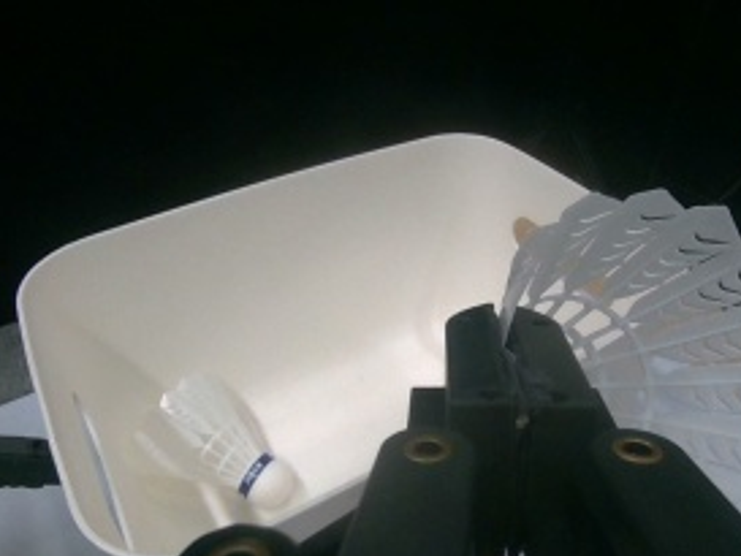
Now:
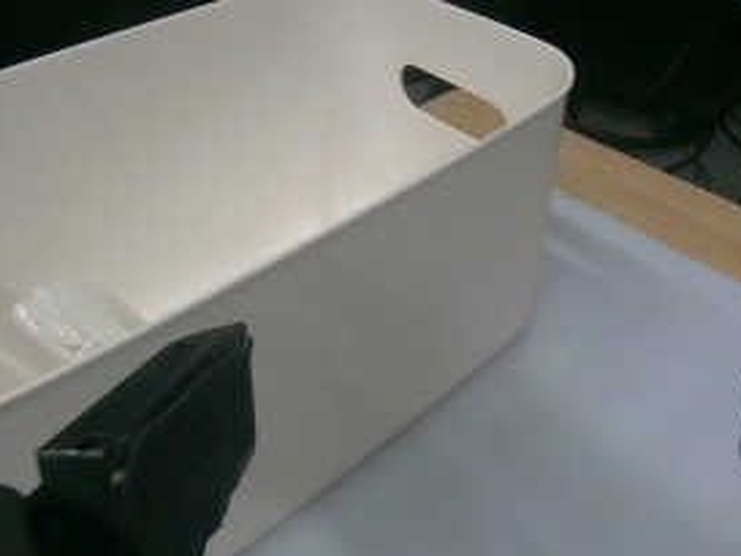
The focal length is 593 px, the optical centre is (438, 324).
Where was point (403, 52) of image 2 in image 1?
[518, 208]
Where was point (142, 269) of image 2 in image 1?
[260, 365]
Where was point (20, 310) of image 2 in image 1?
[166, 399]
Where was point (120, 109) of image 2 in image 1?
[275, 235]
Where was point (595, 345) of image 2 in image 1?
hidden
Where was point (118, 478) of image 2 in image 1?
on the gripper
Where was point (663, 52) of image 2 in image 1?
[729, 170]
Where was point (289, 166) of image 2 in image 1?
[398, 284]
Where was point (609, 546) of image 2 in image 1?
out of view
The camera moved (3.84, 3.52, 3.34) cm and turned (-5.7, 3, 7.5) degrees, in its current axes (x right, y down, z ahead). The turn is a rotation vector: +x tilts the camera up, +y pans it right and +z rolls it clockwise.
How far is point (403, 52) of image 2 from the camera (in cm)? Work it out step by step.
Same point in image 1: (518, 208)
Lens distortion: small
Without the rotation = (518, 208) rotated by (5.7, -3, -7.5) degrees = (468, 139)
Shift in y = 139 - 52 = 87 px
Pixels from centre = 139 - 324 = -185 px
Depth = (focal length * move down - pixels from centre * move ahead) / shift = (593 * 3.52 - (-185) * 3.34) / 87 = (2087.36 - (-617.9)) / 87 = 2705.26 / 87 = 31.1 cm
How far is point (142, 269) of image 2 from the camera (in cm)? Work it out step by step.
Same point in image 1: (260, 365)
Lens distortion: small
Without the rotation = (260, 365) rotated by (5.7, -3, -7.5) degrees = (230, 332)
Shift in x = 230 - 142 = 88 px
Pixels from centre = 230 - 438 = -208 px
Depth = (focal length * move right - pixels from centre * move ahead) / shift = (593 * 3.84 - (-208) * 3.34) / 88 = (2277.12 - (-694.72)) / 88 = 2971.84 / 88 = 33.8 cm
